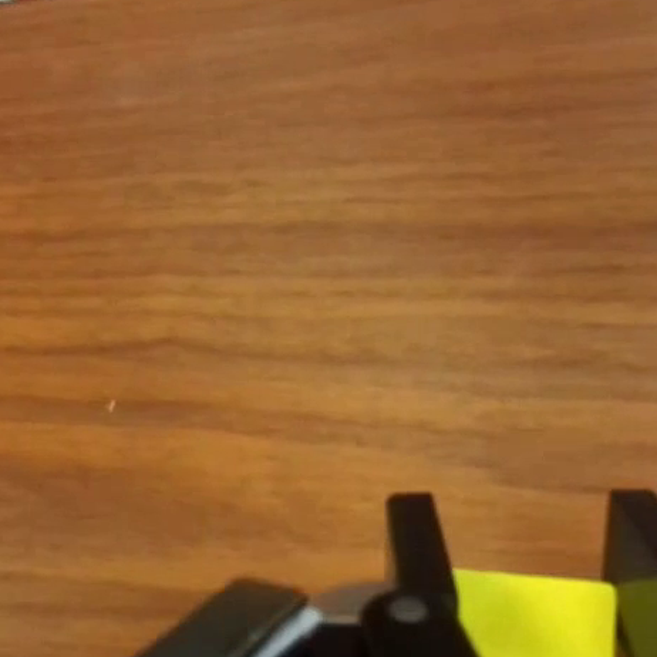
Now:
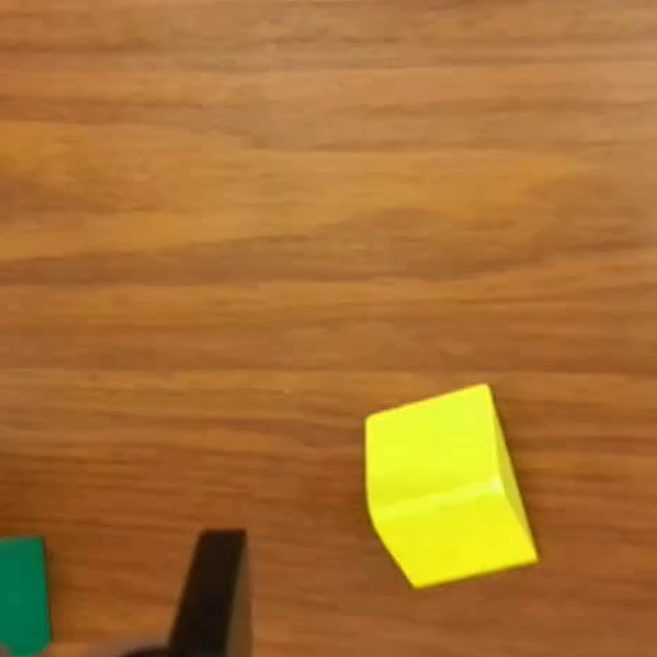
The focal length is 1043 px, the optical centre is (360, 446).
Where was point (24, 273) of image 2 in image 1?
hidden
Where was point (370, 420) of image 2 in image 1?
out of view
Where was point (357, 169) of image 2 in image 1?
hidden
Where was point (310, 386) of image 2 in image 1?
out of view
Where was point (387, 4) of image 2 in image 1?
out of view
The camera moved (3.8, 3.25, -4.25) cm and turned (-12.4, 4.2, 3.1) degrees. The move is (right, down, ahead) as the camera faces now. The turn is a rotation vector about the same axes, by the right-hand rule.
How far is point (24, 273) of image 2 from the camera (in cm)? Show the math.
Match in image 1: hidden, so can't triangulate
Depth ≈ 27.1 cm
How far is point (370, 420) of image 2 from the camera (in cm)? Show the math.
Match in image 1: out of view, so can't triangulate
Depth ≈ 24.5 cm
